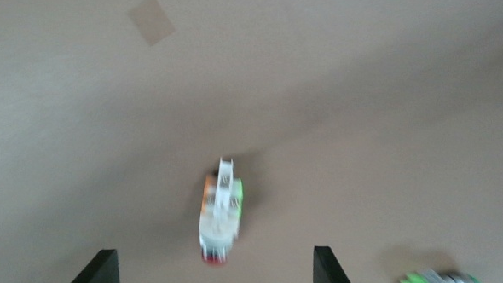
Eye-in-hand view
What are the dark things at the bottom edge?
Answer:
the gripper's fingertips
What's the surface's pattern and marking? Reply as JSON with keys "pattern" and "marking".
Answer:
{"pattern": "plain", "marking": "tan square"}
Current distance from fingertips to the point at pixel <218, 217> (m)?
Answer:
0.092 metres in a straight line.
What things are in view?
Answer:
two small multicoloured objects, a tan square, gripper fingertips, a plain surface
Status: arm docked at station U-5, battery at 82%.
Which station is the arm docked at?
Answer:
U-5
